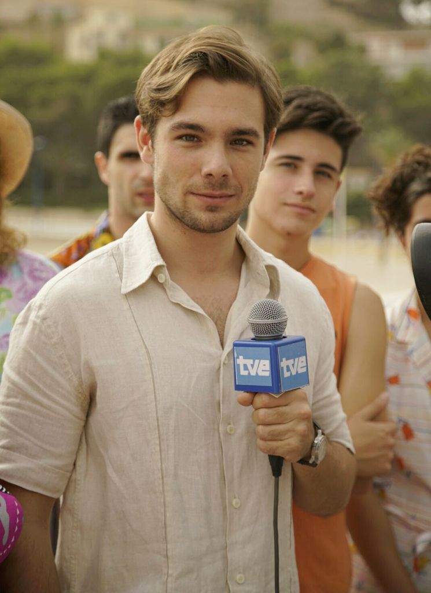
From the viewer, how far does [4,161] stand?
3059mm

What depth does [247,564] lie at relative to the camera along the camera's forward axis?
6.70ft

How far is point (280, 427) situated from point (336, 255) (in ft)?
139

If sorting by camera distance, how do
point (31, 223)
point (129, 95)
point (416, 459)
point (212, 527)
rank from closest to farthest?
point (212, 527) < point (416, 459) < point (129, 95) < point (31, 223)

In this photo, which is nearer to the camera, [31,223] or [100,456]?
[100,456]

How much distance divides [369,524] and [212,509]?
1.35 m

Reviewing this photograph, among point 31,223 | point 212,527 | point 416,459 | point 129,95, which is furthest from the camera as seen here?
point 31,223

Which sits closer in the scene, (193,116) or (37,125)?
(193,116)

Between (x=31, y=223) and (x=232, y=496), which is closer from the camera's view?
(x=232, y=496)

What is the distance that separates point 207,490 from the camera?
79.7 inches

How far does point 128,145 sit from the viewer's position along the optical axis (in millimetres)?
3920

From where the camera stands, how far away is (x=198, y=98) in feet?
6.88

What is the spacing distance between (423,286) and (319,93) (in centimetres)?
193

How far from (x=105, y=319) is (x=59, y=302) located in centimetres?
12

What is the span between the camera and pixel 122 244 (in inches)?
85.9

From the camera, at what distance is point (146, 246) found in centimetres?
215

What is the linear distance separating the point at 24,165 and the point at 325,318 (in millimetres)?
1421

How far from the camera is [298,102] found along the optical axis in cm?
317

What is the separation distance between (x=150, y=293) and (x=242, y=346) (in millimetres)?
342

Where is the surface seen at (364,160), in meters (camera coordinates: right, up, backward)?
(11.68, 10.70, -62.94)

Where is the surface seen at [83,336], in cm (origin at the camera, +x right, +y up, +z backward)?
(-33, -10, -199)

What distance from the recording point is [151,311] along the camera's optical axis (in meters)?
2.06

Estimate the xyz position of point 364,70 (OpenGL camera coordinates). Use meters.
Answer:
(12.87, 19.51, -69.38)
